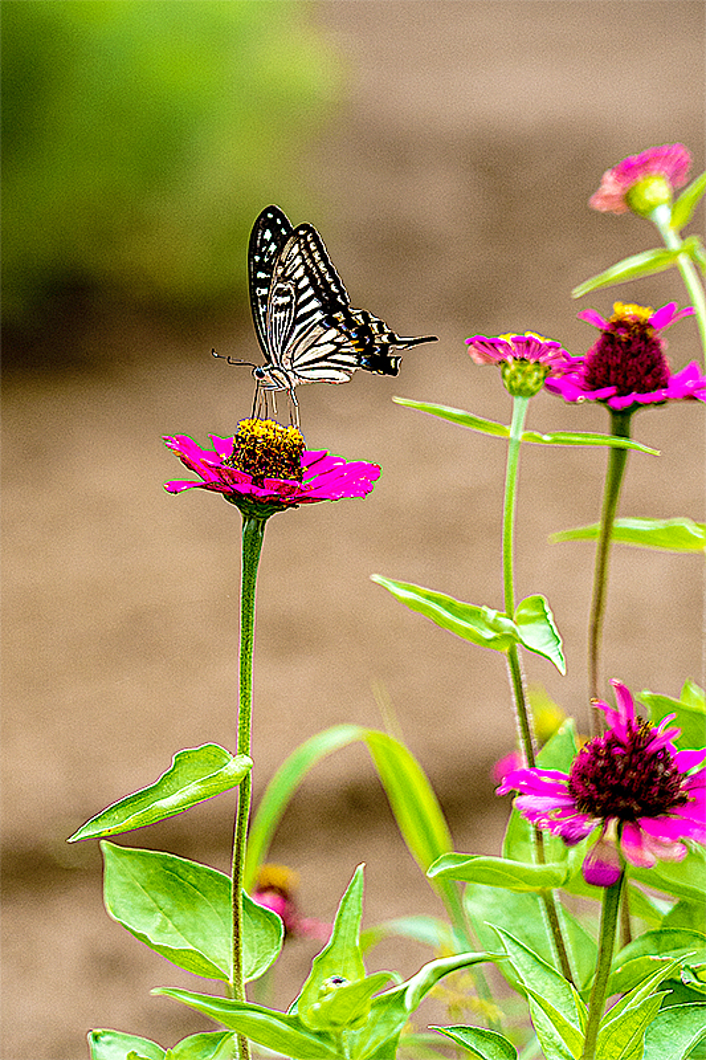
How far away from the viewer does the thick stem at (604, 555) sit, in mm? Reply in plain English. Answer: Relative to the camera, the thick stem at (604, 555) sits at a depth of 549 millimeters.
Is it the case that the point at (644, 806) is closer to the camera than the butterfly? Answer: Yes.
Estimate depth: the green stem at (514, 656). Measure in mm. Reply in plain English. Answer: The green stem at (514, 656) lies at roughly 510 millimeters from the camera.
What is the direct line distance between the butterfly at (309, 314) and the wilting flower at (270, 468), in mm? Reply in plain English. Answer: The actual distance between the butterfly at (309, 314) and the wilting flower at (270, 468) is close to 87 millimeters.
